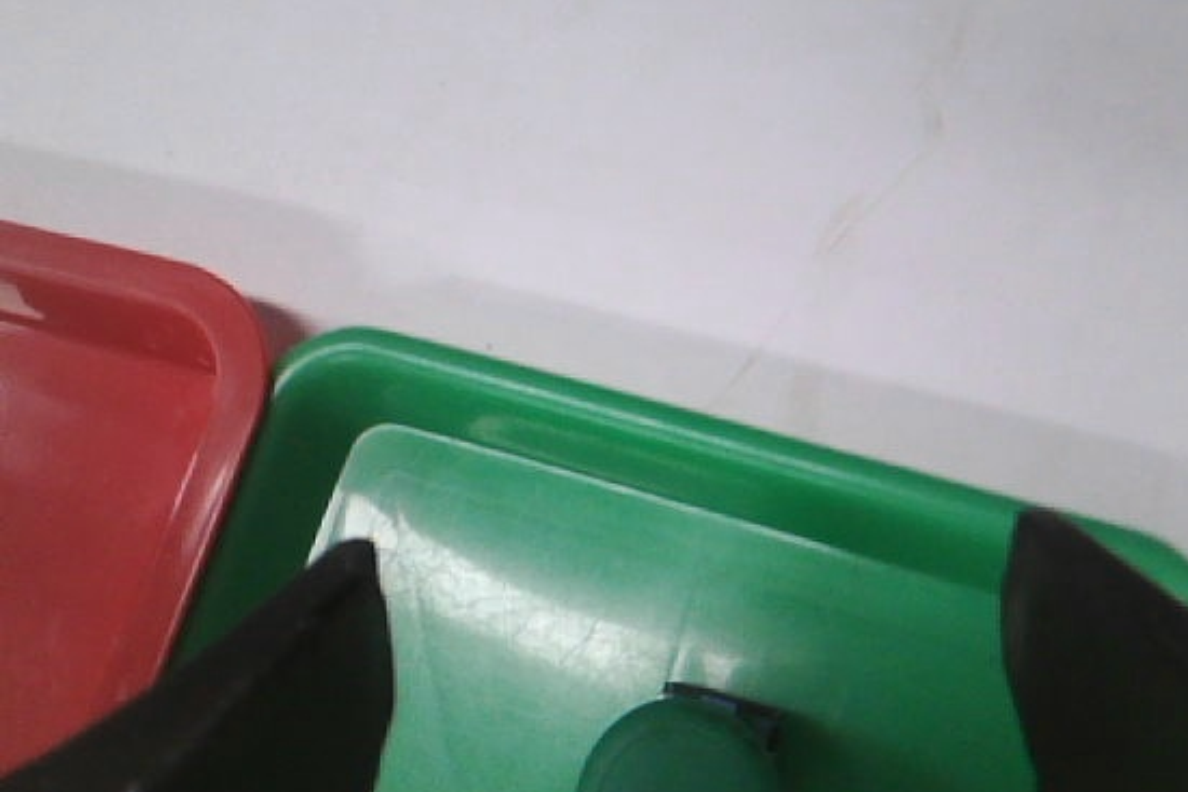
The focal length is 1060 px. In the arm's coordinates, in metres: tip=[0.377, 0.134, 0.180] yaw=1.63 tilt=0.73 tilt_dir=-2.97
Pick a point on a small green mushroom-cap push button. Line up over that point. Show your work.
Small green mushroom-cap push button: at (679, 777)
Spot straight below the gripper: (775, 670)
Offset right in the image ≈ -0.015 m
Offset up in the image ≈ -0.021 m
Image right, in the arm's axes = (cos(yaw), sin(yaw)) = (cos(1.63), sin(1.63)) = (-0.059, 0.998)
Image up, in the arm's axes = (-sin(yaw), cos(yaw)) = (-0.998, -0.059)
Move = offset right * image right + offset up * image up = -0.015 * (-0.059, 0.998) + (-0.021) * (-0.998, -0.059) = (0.022, -0.014) m
Target = tip + move = (0.377, 0.134) + (0.022, -0.014) = (0.399, 0.120) m
Distance to move = sqrt(0.022^2 + (-0.014)^2) = 0.026 m
Lined up before moving (within 0.02 m)? 0.026 >= 0.02, so no
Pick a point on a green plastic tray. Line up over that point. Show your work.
Green plastic tray: at (588, 544)
Spot straight below the gripper: (775, 670)
Offset right in the image ≈ -0.047 m
Offset up in the image ≈ 0.032 m
Image right, in the arm's axes = (cos(yaw), sin(yaw)) = (cos(1.63), sin(1.63)) = (-0.059, 0.998)
Image up, in the arm's axes = (-sin(yaw), cos(yaw)) = (-0.998, -0.059)
Move = offset right * image right + offset up * image up = -0.047 * (-0.059, 0.998) + 0.032 * (-0.998, -0.059) = (-0.029, -0.049) m
Target = tip + move = (0.377, 0.134) + (-0.029, -0.049) = (0.348, 0.085) m
Distance to move = sqrt((-0.029)^2 + (-0.049)^2) = 0.057 m
Lined up before moving (within 0.02 m)? 0.057 >= 0.02, so no
